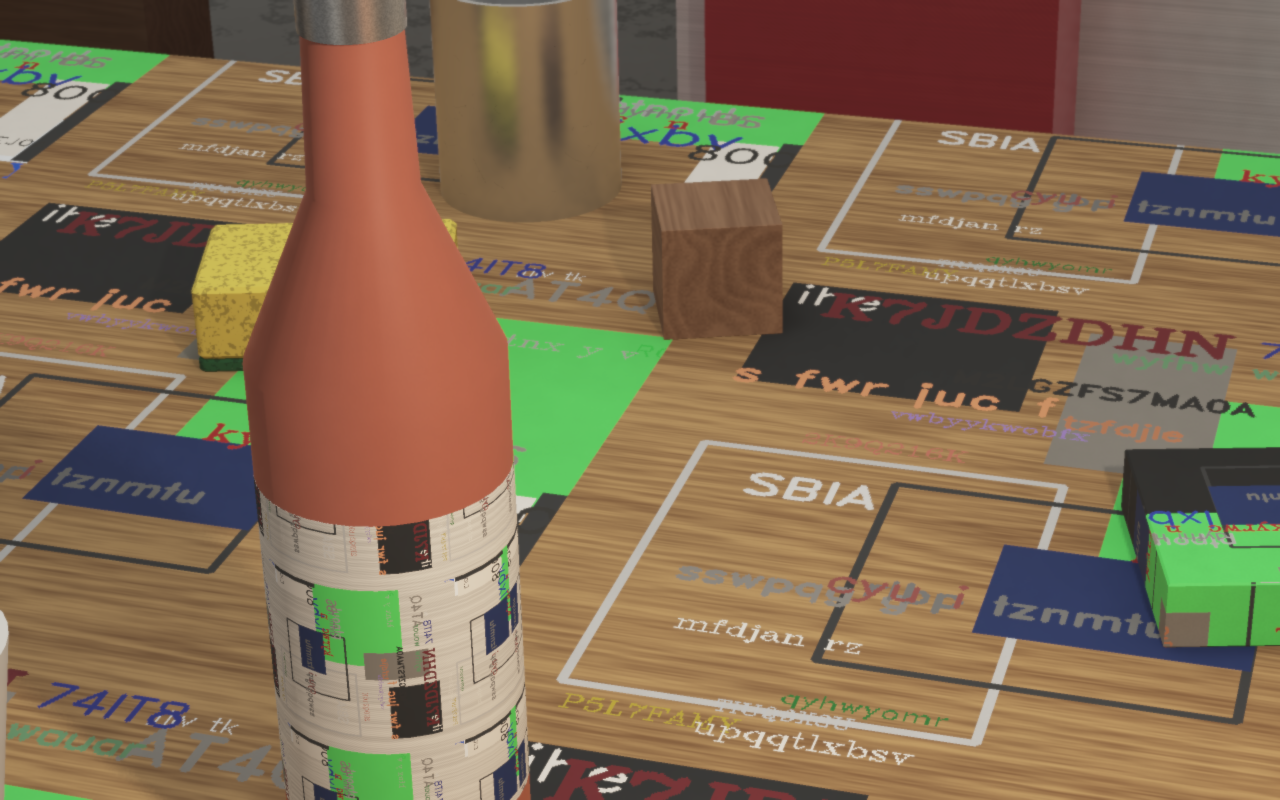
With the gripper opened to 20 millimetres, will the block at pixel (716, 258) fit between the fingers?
No
